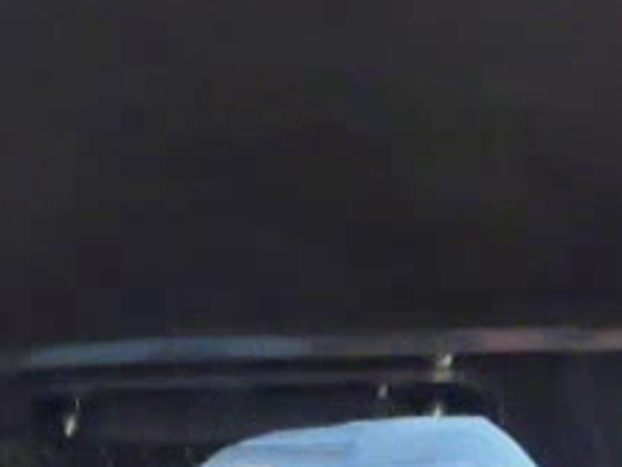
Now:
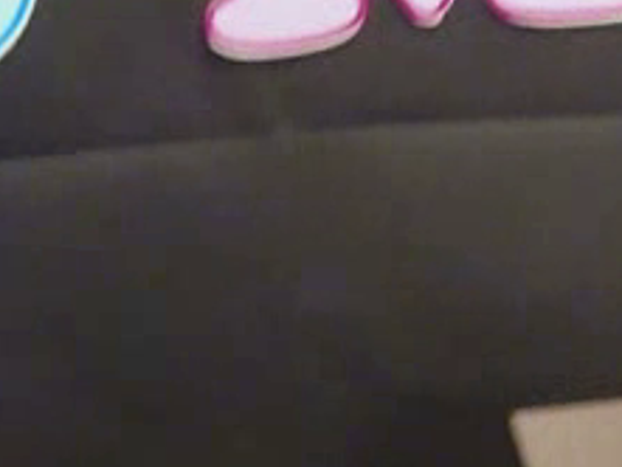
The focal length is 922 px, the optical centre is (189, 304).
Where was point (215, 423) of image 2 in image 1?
[394, 243]
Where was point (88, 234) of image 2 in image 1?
[252, 39]
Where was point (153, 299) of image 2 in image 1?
[329, 110]
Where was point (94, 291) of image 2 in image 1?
[260, 101]
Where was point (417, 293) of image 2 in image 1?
out of view
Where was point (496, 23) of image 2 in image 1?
out of view
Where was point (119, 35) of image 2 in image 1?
out of view
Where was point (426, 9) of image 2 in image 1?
out of view
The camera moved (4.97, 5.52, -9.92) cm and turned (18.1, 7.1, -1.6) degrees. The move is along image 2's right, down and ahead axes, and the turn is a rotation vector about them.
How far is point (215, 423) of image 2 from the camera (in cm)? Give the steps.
Match in image 1: (394, 243)
Lens distortion: too large to triangulate
Estimated depth: about 81.7 cm
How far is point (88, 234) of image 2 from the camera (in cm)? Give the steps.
Match in image 1: (252, 39)
Lens distortion: too large to triangulate
Estimated depth: about 73.2 cm
